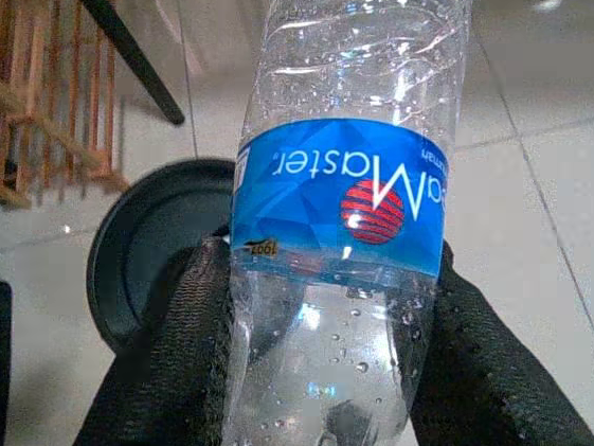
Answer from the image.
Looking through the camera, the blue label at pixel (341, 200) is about 7.0 centimetres away.
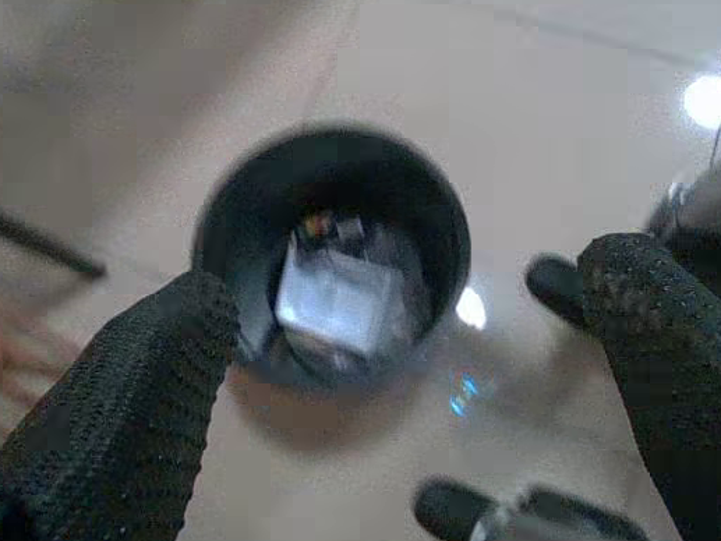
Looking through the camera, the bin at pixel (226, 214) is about 56.8 centimetres away.
